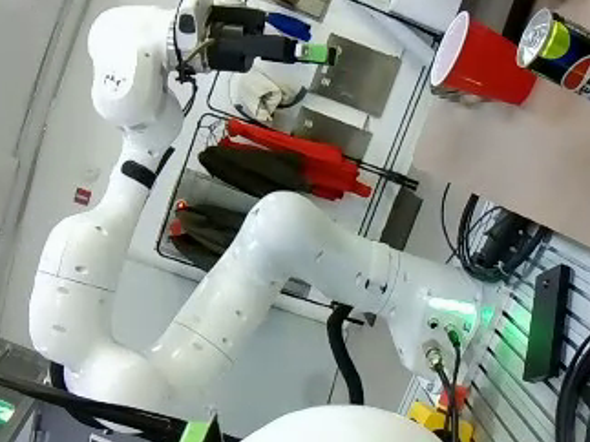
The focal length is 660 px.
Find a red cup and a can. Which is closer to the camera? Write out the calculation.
Red cup: pixel (477, 57), depth ≈ 75.4 cm
Can: pixel (561, 52), depth ≈ 47.6 cm
Comparison: 47.6 < 75.4
Closer: can
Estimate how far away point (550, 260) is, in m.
0.906
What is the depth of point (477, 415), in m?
0.940
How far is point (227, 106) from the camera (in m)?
4.665
